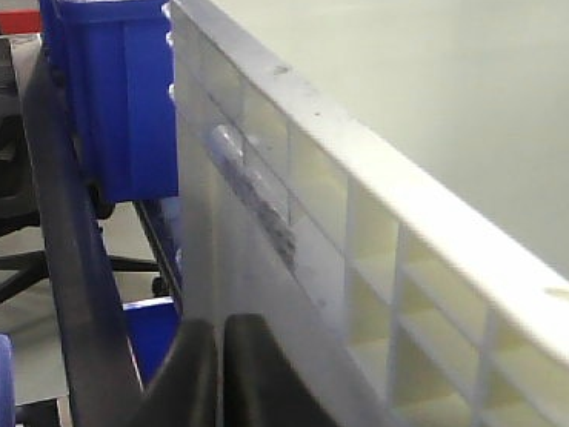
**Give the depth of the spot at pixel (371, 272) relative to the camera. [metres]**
0.175

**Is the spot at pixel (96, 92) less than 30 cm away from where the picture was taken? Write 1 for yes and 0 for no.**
0

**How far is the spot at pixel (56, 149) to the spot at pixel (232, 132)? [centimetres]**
46.9

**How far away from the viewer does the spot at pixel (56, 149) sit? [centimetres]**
68.1

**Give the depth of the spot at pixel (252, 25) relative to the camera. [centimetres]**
34.9

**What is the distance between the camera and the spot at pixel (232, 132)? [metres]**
0.253

